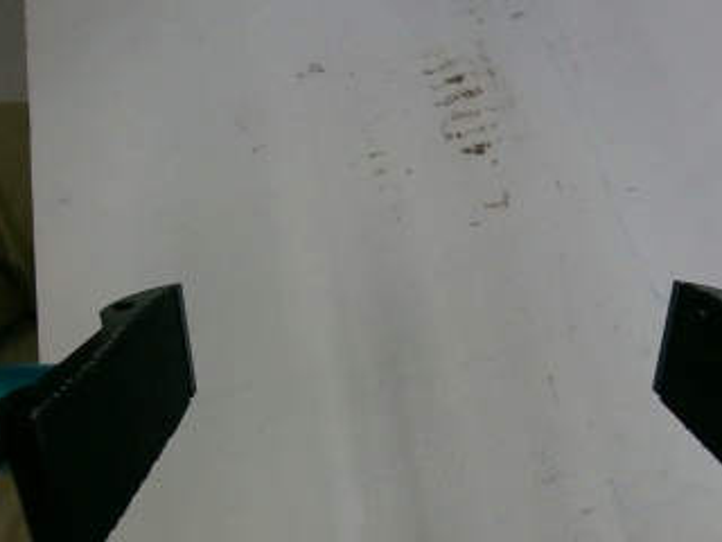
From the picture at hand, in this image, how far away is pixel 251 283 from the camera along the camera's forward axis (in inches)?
9.72

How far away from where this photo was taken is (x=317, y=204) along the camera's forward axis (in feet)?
0.847

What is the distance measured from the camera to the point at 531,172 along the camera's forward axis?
26.1 centimetres

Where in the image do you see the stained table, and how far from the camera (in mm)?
[344,170], 263 mm

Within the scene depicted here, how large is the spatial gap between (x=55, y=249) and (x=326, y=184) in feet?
0.471

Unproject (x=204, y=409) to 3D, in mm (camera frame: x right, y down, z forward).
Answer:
(-73, 65, 230)

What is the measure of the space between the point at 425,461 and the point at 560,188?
15.6 cm

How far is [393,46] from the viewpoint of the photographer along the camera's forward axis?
0.284m

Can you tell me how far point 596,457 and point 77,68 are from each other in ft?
1.129

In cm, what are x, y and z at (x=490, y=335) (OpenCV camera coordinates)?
(6.3, 3.1, 23.8)

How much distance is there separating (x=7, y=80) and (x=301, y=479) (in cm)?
126.4

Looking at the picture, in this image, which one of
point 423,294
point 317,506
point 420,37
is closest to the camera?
point 317,506

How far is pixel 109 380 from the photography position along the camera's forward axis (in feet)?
0.236

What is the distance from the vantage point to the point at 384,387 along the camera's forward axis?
9.11 inches

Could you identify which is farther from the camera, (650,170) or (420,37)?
(420,37)

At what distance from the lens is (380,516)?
21.6cm

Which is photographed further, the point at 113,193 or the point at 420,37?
the point at 420,37

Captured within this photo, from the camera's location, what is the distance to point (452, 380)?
0.761 feet
